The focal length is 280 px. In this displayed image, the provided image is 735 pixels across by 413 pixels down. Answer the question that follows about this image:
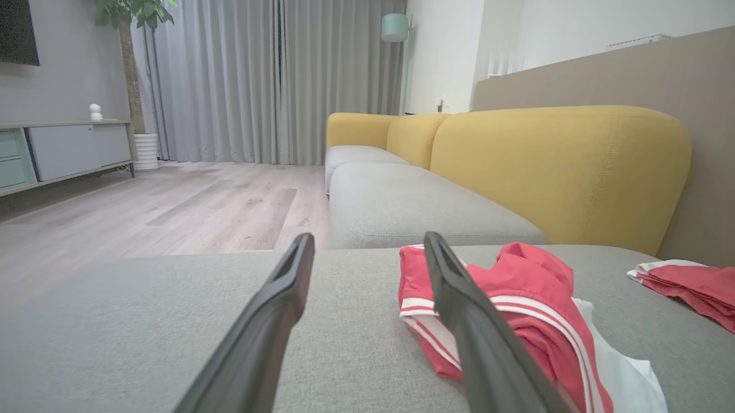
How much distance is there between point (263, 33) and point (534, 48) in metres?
2.865

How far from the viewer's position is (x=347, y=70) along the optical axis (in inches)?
133.38

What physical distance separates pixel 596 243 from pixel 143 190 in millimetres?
2683

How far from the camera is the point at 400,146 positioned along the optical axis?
2302 mm

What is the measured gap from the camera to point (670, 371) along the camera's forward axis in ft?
0.829

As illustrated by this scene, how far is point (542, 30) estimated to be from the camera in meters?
1.571

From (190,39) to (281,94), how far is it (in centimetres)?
110.3

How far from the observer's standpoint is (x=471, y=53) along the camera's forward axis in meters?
1.834

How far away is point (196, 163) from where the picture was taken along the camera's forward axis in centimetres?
327.7

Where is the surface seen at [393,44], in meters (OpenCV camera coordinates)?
(0.306, -2.131, 3.384)

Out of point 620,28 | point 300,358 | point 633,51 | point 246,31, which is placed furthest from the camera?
point 246,31

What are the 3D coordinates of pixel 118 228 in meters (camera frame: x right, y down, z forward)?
(-1.281, 0.049, 1.396)

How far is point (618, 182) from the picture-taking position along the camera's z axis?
66.7cm

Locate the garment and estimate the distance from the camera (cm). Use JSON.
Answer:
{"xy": [517, 298], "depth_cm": 21.4}

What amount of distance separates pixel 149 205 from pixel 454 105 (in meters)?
2.209

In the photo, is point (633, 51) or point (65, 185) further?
point (65, 185)

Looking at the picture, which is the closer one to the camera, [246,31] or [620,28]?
[620,28]

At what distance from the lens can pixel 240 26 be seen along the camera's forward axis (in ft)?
10.075
